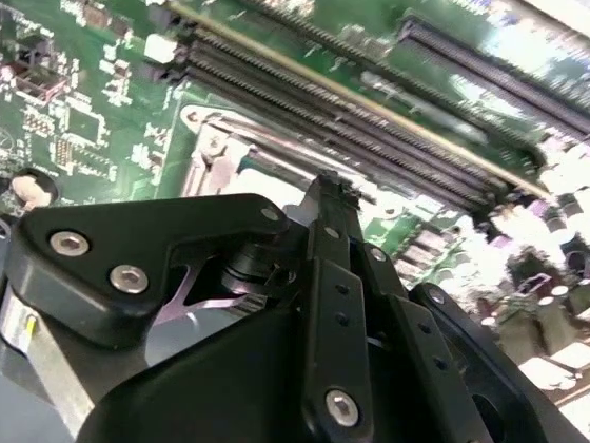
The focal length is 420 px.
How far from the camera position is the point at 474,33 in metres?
0.14

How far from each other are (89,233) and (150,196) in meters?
0.14

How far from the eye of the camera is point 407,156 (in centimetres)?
16.7

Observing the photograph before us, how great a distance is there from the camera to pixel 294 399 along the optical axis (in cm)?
6.3

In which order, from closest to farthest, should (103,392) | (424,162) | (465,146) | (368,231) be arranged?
1. (103,392)
2. (465,146)
3. (424,162)
4. (368,231)

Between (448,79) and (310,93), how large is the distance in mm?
50

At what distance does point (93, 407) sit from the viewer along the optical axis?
6.1 cm

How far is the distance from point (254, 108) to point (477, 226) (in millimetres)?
101

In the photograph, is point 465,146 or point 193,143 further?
point 193,143

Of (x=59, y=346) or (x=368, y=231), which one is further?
(x=368, y=231)

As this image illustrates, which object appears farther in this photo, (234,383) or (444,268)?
(444,268)

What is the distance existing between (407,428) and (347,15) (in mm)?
127

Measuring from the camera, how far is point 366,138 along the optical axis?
0.17 meters

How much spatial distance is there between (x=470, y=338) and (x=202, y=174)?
5.05 inches

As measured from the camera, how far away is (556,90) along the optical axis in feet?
0.47

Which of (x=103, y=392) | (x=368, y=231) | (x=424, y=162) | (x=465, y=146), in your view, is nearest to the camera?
(x=103, y=392)

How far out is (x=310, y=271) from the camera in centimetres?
9.3

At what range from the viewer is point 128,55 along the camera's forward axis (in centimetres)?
16.4

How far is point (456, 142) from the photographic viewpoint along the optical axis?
0.427ft

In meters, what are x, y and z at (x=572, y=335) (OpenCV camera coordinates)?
(0.125, 0.051, 0.184)

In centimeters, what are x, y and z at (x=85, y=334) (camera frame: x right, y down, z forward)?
(-3.5, 1.9, 6.9)

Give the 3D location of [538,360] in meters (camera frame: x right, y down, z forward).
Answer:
(0.113, 0.064, 0.190)
